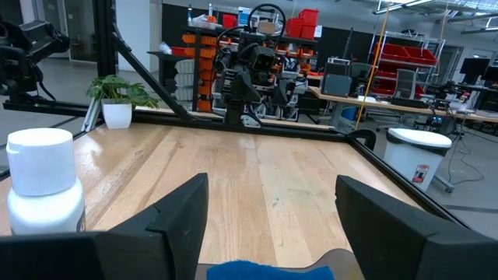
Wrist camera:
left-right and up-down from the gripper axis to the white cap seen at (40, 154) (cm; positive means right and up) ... (-11, 1)
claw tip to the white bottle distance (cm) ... 12
